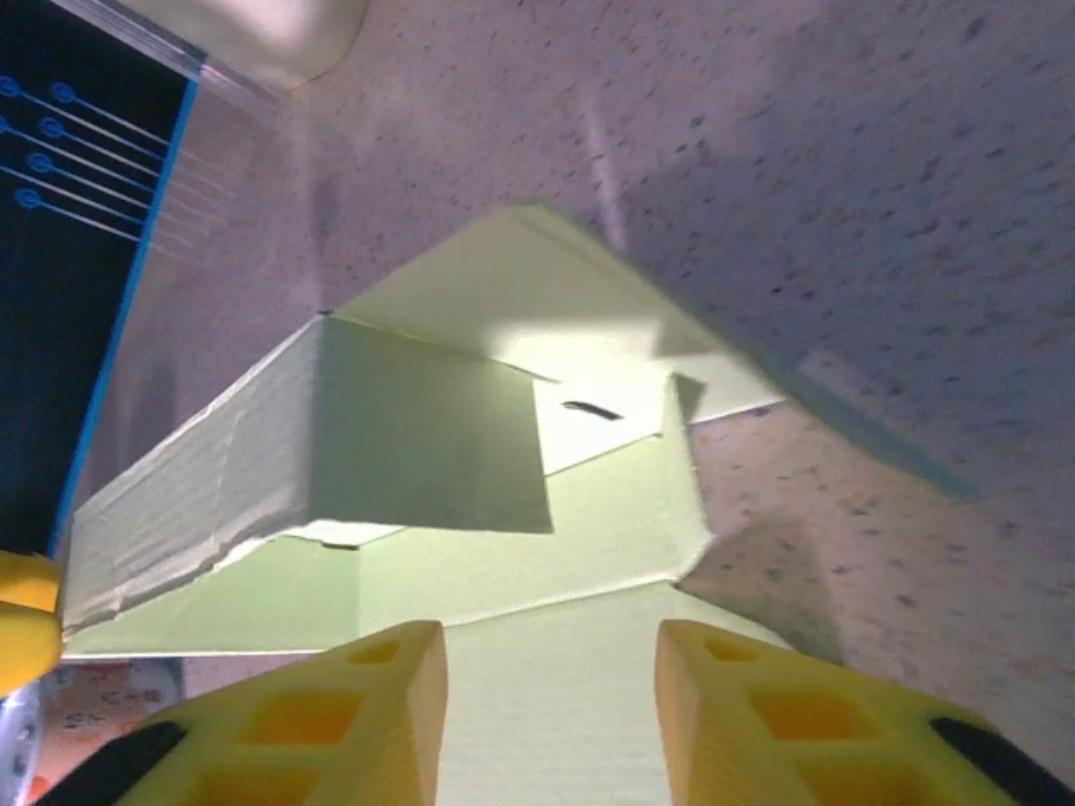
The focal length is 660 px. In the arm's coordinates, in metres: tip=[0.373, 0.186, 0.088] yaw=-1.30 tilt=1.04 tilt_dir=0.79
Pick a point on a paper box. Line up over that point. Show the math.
Paper box: at (461, 452)
Spot straight below the gripper: (770, 659)
Offset right in the image ≈ -0.018 m
Offset up in the image ≈ 0.034 m
Image right, in the arm's axes = (cos(yaw), sin(yaw)) = (cos(-1.30), sin(-1.30)) = (0.267, -0.964)
Image up, in the arm's axes = (-sin(yaw), cos(yaw)) = (0.964, 0.267)
Move = offset right * image right + offset up * image up = -0.018 * (0.267, -0.964) + 0.034 * (0.964, 0.267) = (0.028, 0.026) m
Target = tip + move = (0.373, 0.186) + (0.028, 0.026) = (0.401, 0.212) m
Length of the move = sqrt(0.028^2 + 0.026^2) = 0.038 m
Already lined up (within 0.02 m)? 0.038 >= 0.02, so no
